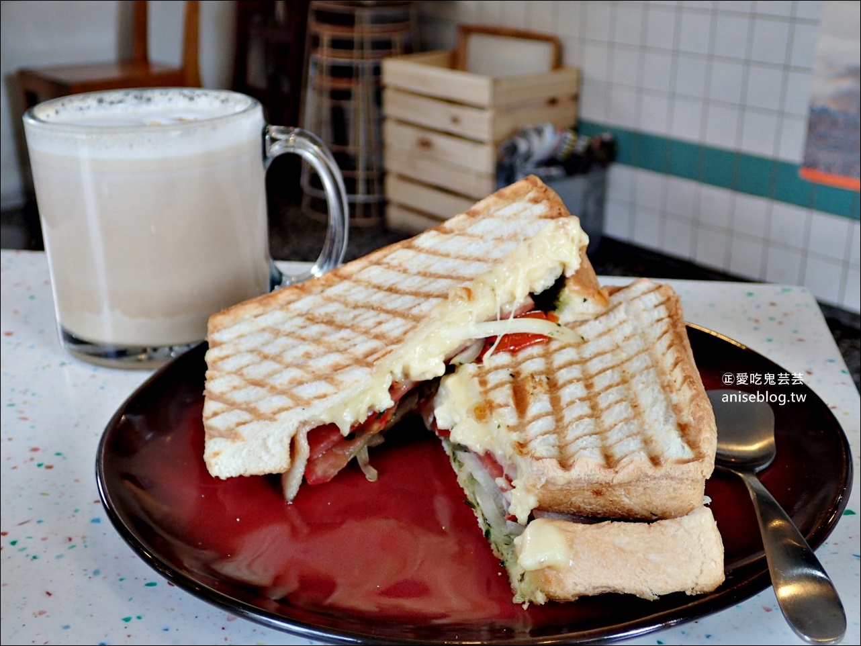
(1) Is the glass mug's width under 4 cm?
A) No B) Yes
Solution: A
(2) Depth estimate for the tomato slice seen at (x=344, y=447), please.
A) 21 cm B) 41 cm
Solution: B
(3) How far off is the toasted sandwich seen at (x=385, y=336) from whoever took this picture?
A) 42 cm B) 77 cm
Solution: A
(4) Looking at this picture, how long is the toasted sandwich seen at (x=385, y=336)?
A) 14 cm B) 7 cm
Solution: A
